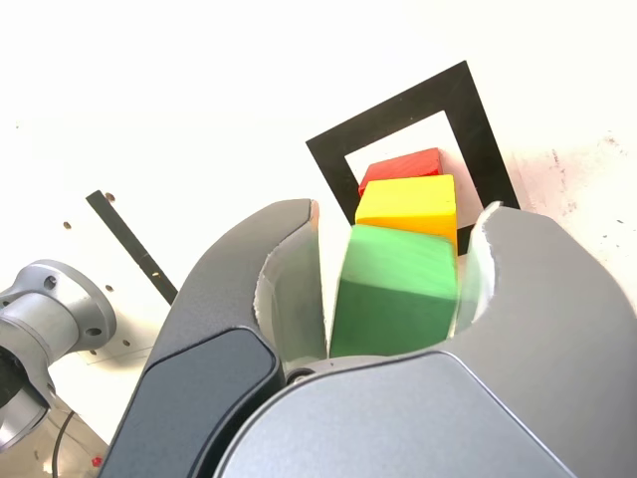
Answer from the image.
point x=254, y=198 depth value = 0.27 m
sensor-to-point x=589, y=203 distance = 0.21 m
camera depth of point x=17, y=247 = 0.37 m
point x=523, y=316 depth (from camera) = 0.06 m
